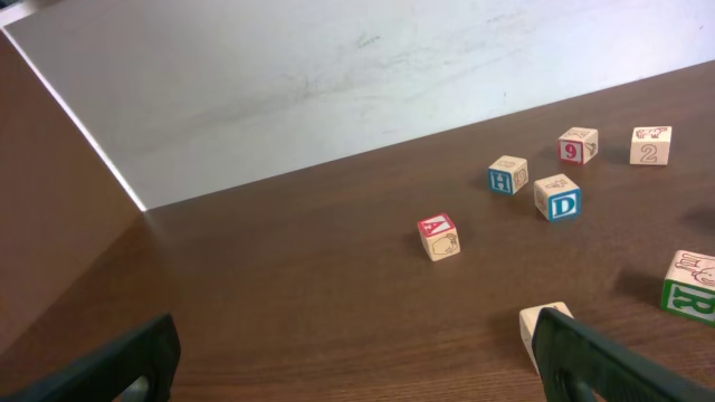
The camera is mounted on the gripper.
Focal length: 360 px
Prompt: you're the gripper. is the faint drawing at pixel (445, 246) less than 44 centimeters from your fingertips?
Response: yes

Prompt: Should the TCP slide left or right to align with the top block at pixel (579, 139)?
Response: right

Prompt: In the direction the fingers point, how far is the top block at pixel (579, 139) ahead of the jaws in cm? Leave out the unit.
Response: 32.0

